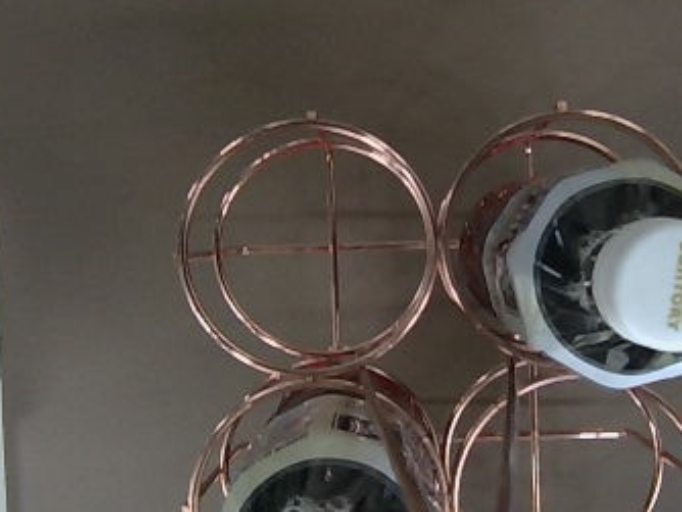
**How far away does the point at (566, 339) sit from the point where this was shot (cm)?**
Depth: 25.8 centimeters.

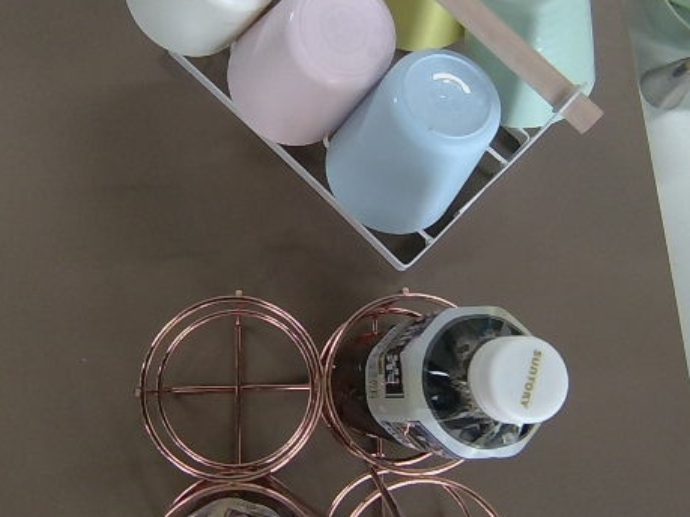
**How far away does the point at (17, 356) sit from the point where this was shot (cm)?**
Depth: 42.6 centimeters.

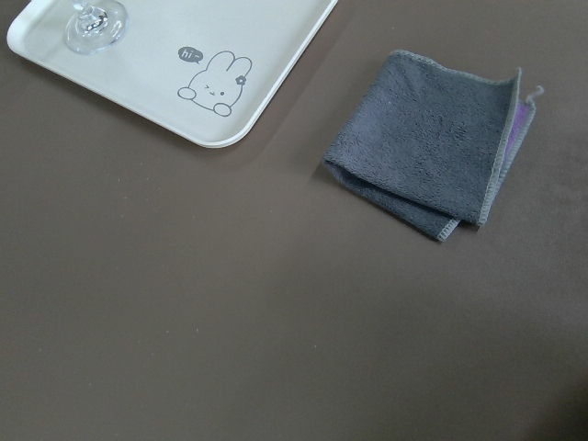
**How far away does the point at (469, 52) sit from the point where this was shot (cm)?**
Depth: 36.0 centimeters.

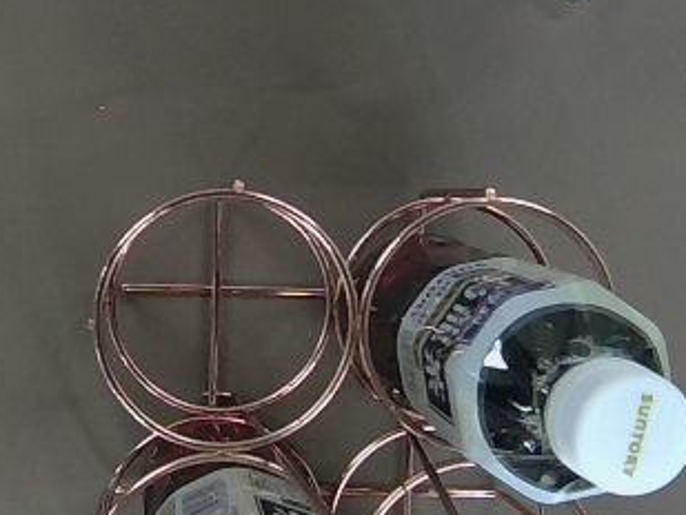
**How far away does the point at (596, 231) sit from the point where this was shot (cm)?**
Depth: 47.8 centimeters.

